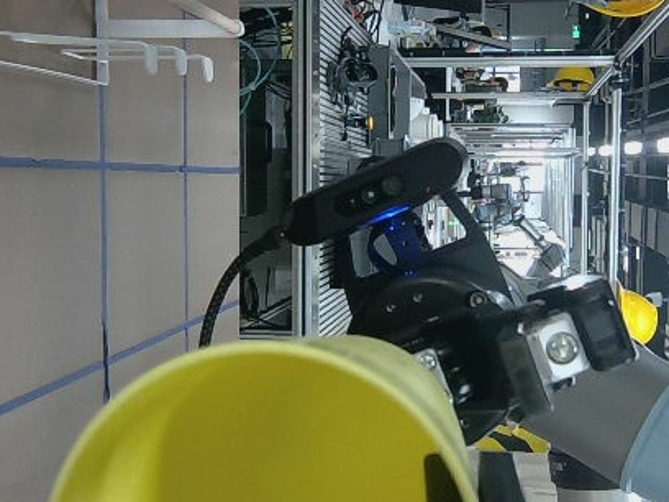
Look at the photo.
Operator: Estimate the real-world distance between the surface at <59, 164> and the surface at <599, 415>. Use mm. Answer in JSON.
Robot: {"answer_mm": 650}
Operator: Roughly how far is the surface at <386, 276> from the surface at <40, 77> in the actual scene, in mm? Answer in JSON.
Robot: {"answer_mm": 606}
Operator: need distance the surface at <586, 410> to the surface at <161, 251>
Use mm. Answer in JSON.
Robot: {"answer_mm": 783}
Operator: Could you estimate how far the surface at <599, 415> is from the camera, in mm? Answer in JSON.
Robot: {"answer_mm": 435}
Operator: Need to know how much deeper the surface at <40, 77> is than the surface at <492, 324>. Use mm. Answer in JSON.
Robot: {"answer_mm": 534}
